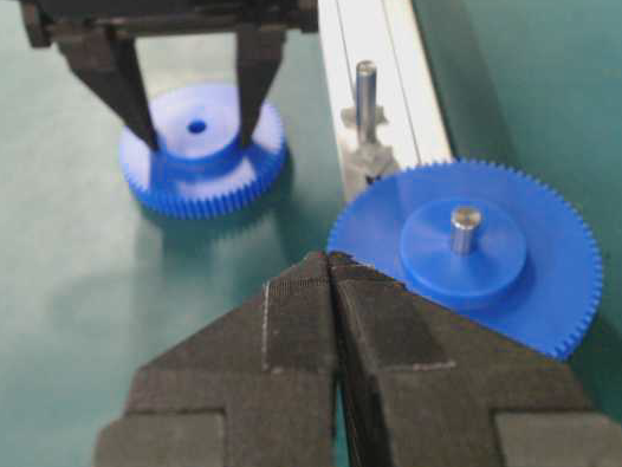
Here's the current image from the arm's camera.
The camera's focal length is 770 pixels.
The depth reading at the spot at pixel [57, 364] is three hundred ninety-two millimetres.
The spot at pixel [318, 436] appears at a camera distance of seventy-eight millimetres.
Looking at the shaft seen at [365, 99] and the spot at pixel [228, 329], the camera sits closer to the spot at pixel [228, 329].
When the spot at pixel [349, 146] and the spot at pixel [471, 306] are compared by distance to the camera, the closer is the spot at pixel [471, 306].
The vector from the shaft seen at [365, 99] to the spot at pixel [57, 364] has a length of two hundred twelve millimetres.
